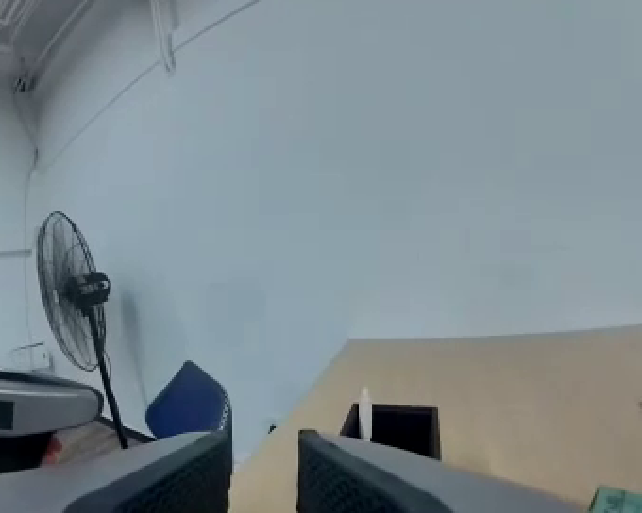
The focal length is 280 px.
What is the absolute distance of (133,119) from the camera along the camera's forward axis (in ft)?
3.988

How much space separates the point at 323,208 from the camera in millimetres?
921

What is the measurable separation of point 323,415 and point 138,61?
71.12 inches

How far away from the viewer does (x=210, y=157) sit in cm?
105.7

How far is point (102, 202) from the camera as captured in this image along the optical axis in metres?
1.324

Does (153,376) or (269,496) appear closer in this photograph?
(269,496)

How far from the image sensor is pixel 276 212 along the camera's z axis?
97.4cm

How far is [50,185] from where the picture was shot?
1583 mm

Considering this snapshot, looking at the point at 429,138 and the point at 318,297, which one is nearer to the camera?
the point at 429,138

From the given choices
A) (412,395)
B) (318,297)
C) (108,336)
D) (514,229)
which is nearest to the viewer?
(412,395)

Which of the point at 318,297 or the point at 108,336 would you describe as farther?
the point at 108,336

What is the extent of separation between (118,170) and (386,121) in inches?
52.38

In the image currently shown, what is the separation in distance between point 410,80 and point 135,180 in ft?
4.137

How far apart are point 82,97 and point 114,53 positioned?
40.6 cm

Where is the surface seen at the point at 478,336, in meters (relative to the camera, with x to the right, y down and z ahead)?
(0.457, 0.217, 0.775)

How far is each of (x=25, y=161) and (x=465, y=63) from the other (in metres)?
3.014

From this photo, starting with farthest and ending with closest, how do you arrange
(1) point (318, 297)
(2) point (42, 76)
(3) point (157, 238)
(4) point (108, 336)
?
1. (2) point (42, 76)
2. (4) point (108, 336)
3. (3) point (157, 238)
4. (1) point (318, 297)

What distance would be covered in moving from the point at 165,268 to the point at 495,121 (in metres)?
1.345

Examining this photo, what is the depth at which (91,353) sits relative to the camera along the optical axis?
1093 mm

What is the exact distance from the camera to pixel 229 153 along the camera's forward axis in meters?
1.026

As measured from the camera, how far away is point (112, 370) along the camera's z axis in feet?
4.575

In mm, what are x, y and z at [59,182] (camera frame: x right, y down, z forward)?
(-1845, -610, 1521)

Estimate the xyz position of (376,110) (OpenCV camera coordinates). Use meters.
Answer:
(0.180, -0.446, 0.851)
